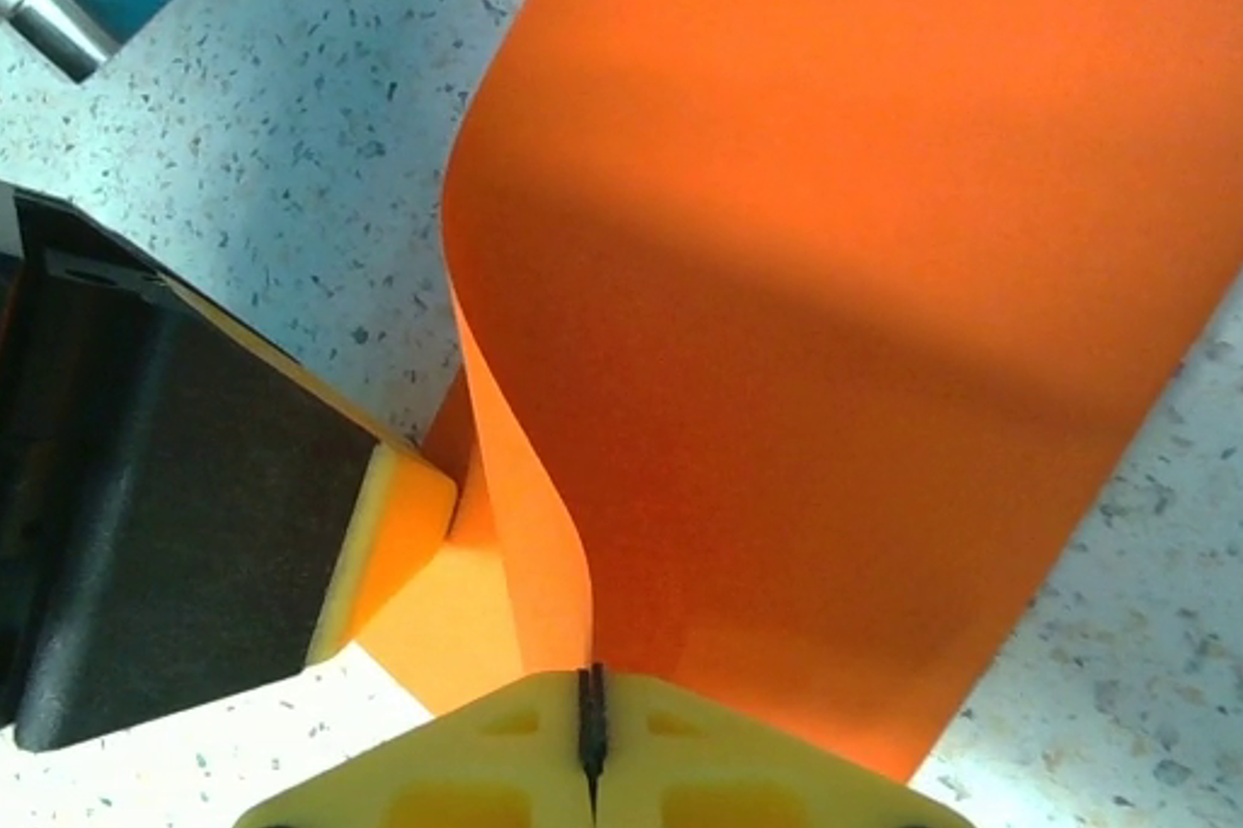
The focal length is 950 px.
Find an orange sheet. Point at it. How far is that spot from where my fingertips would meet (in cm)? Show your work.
Where the fingertips would meet: pixel (596, 725), depth ≈ 9.3 cm
Orange sheet: pixel (900, 107), depth ≈ 13.7 cm
Forward = object depth − fingertip depth = 13.7 − 9.3 = 4.4 cm
Right of the fingertips ≈ 4.5 cm
Down from the fingertips ≈ -7.3 cm
Straight-line distance = √(forward² + right² + down²) = √(4.4² + 4.5² + (-7.3)²) = 9.6 cm
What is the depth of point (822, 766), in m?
0.070
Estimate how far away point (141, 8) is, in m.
0.105
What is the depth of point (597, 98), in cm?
16.2
